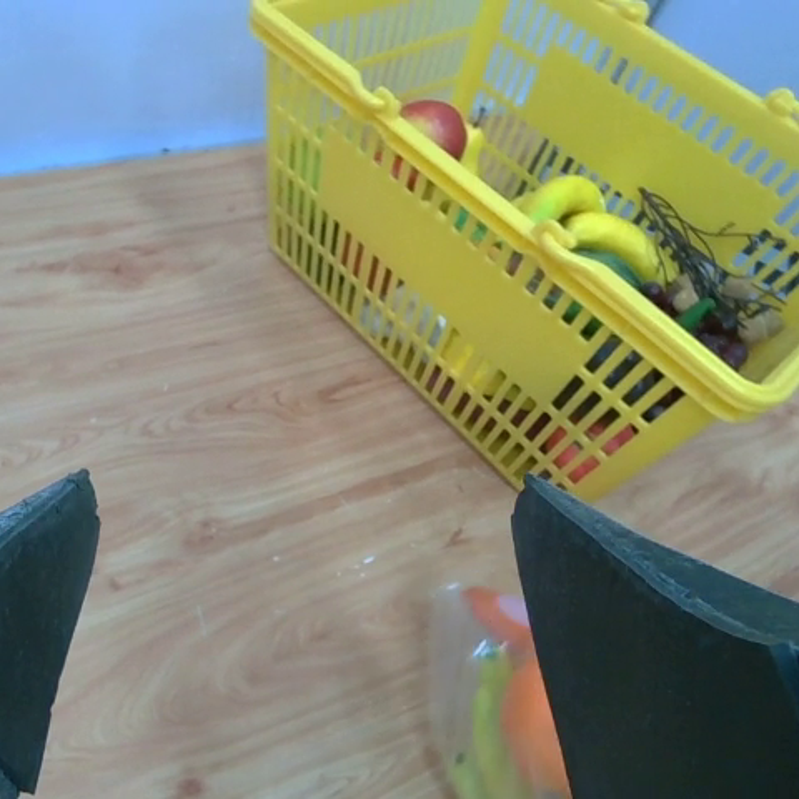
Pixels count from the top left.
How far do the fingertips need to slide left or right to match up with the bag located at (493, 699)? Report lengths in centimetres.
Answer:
Should be 13 centimetres to the right.
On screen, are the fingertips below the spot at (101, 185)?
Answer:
Yes.
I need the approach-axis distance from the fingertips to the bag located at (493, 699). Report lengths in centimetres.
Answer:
Around 7 centimetres to go.
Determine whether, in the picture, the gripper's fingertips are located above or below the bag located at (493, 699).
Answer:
In the picture, the gripper's fingertips are above the bag located at (493, 699).
